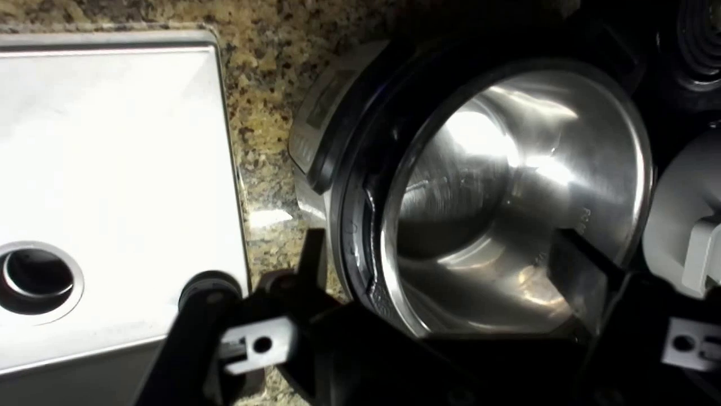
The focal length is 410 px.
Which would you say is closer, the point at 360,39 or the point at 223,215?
the point at 360,39

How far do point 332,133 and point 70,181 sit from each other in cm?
41.6

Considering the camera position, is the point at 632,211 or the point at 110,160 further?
the point at 110,160

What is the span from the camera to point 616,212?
30.1 centimetres

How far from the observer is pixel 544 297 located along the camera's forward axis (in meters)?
0.322

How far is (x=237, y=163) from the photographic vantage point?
39.8 centimetres

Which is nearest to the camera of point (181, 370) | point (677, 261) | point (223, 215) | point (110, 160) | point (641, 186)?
point (181, 370)

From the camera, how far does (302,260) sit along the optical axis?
0.436ft

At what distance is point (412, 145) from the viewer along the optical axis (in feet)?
0.719

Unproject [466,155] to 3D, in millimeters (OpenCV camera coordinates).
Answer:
(92, -43, 370)

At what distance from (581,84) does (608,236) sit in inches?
4.76

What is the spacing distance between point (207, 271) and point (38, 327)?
0.213 m

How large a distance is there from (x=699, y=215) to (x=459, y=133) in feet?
0.911

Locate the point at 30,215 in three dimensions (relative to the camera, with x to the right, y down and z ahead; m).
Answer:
(-0.397, 0.013, 0.494)

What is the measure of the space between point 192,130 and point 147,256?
0.592 feet

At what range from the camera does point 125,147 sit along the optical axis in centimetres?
50.3

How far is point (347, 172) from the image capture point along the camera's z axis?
23.5cm

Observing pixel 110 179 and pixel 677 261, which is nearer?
pixel 677 261

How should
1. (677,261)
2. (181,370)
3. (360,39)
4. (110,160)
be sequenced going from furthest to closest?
1. (110,160)
2. (677,261)
3. (360,39)
4. (181,370)

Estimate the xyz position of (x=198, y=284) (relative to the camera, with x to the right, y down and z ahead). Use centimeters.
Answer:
(-22.4, 11.0, 56.3)

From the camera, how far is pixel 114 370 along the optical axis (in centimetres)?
53.0

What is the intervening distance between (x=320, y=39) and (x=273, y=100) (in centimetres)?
7.3

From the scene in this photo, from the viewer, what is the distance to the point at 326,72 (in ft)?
1.083
